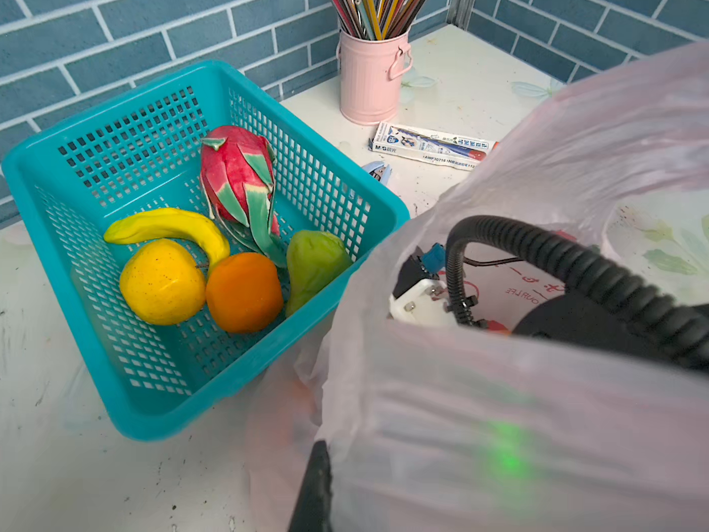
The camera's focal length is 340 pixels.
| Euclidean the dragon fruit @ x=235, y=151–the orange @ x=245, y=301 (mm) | 156 |
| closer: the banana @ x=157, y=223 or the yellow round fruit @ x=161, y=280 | yellow round fruit |
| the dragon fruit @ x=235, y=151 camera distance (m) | 0.366 |
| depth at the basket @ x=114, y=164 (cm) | 41.4 |
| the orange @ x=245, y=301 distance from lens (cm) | 31.2 |
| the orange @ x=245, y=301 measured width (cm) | 6.9 |
